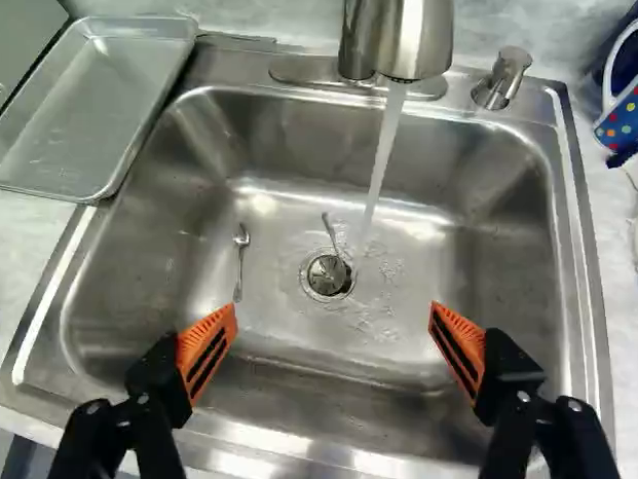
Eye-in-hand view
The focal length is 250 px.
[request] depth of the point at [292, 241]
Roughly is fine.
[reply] 20 inches
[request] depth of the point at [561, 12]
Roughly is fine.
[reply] 12 inches
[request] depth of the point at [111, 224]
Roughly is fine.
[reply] 13 inches
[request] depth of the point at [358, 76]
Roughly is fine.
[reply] 14 inches
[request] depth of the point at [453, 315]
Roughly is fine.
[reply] 6 inches
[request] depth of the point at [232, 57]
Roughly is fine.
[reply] 16 inches
